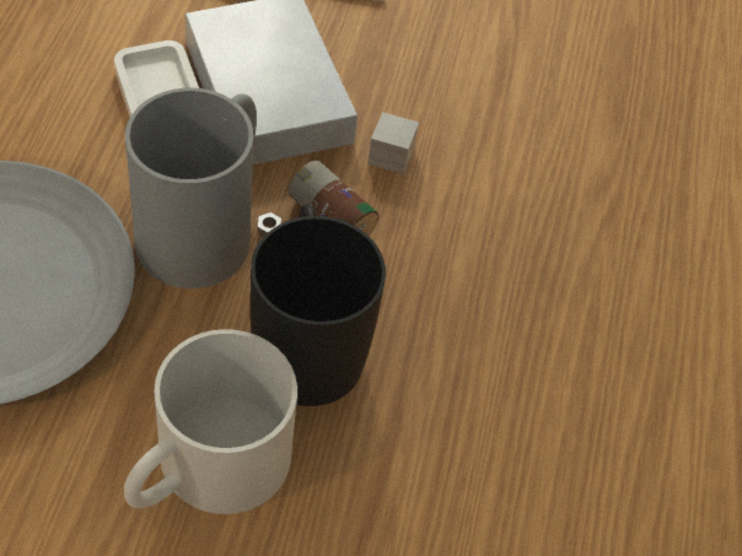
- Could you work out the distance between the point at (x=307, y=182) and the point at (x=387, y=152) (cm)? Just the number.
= 7.4
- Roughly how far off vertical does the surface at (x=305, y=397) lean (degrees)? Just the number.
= 5
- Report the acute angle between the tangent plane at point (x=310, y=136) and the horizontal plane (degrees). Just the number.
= 90
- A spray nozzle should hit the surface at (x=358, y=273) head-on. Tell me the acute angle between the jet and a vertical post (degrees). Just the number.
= 89
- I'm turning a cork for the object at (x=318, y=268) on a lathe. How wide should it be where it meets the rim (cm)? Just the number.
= 7.7
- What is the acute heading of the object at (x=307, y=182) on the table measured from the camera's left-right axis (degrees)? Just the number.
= 46
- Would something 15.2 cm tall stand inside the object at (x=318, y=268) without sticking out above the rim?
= No
